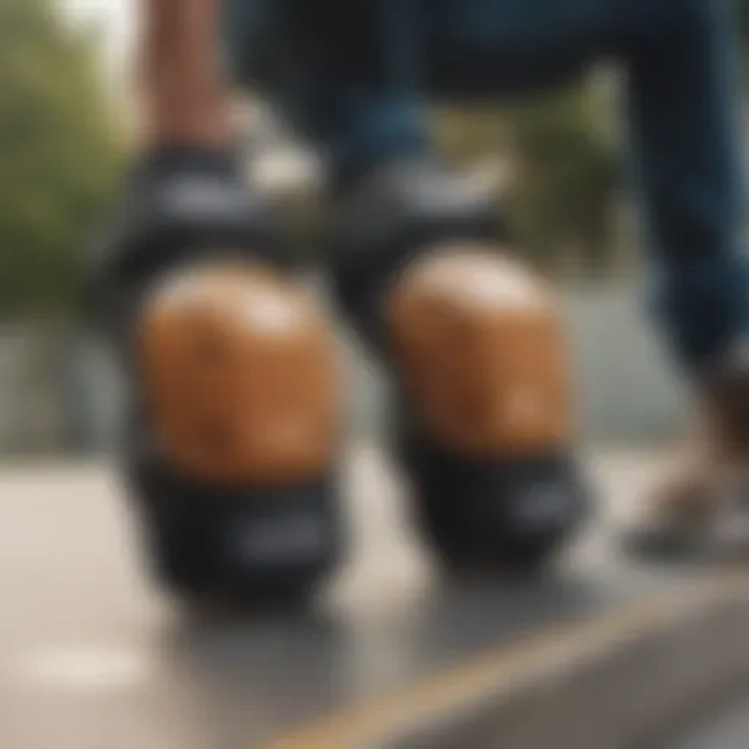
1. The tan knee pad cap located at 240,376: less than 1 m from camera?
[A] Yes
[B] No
B
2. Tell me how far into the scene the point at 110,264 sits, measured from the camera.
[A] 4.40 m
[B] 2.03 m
B
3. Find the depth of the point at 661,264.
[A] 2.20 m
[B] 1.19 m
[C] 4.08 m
A
